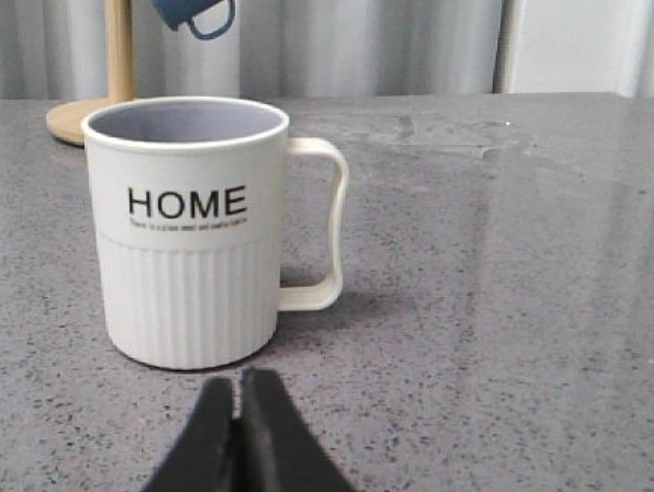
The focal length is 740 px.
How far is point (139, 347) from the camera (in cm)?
30.3
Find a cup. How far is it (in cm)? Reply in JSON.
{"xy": [186, 169], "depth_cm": 26.5}
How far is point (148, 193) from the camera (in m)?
0.27
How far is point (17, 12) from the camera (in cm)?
74.7
